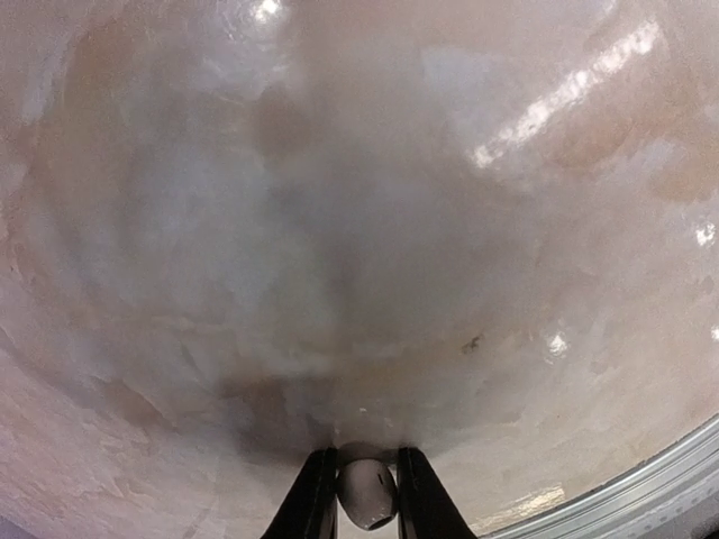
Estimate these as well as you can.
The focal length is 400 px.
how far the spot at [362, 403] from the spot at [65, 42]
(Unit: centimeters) 8.5 centimeters
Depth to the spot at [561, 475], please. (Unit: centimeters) 10.6 centimeters
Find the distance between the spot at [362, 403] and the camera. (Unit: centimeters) 8.0 centimeters
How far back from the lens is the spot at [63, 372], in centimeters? 7.8 centimeters
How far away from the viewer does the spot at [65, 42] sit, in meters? 0.040 meters
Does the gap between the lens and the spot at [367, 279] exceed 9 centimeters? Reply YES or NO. NO
